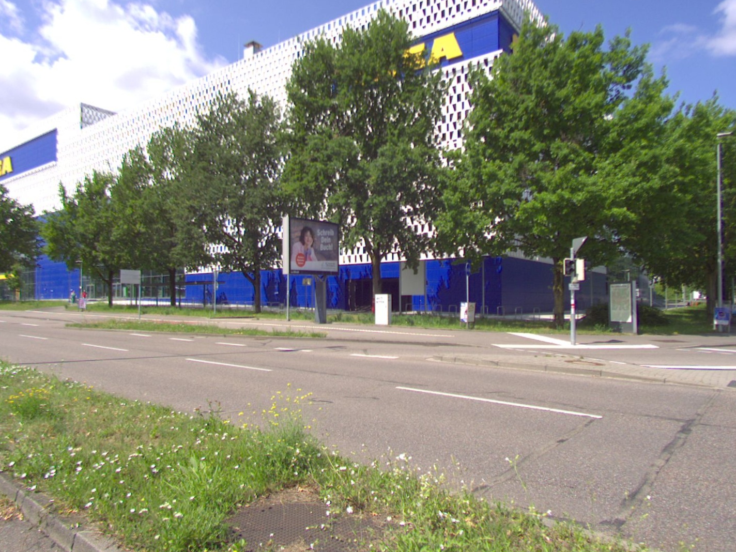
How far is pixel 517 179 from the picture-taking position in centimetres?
2435

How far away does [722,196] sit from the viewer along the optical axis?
29383 mm

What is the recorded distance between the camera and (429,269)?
45.7m

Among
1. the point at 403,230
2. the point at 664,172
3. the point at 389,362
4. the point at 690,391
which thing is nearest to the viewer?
the point at 690,391

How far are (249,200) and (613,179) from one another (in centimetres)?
2403

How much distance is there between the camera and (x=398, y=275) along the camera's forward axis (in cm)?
4757

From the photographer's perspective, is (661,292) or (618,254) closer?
(618,254)

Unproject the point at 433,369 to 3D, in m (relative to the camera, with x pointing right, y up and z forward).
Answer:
(1.35, -1.88, 10.71)

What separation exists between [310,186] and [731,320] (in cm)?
2380

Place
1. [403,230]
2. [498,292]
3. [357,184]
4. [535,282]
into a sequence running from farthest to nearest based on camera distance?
1. [535,282]
2. [498,292]
3. [403,230]
4. [357,184]

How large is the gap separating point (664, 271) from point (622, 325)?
18.8 metres

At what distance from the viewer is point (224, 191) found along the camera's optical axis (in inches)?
1356

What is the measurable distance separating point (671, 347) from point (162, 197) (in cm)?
3805

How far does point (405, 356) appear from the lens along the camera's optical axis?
13697 millimetres

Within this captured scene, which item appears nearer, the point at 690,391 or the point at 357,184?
the point at 690,391

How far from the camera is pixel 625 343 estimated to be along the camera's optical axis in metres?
20.6

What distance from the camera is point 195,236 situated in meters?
35.2

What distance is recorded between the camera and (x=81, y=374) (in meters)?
9.85

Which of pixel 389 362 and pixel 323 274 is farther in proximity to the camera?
pixel 323 274

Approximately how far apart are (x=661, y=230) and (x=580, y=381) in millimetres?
19659

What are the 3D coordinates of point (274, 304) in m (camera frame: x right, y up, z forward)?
(-10.43, -3.02, 56.67)

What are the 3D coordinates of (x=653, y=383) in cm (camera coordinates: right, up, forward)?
(486, -179, 903)

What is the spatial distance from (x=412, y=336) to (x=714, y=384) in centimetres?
1374
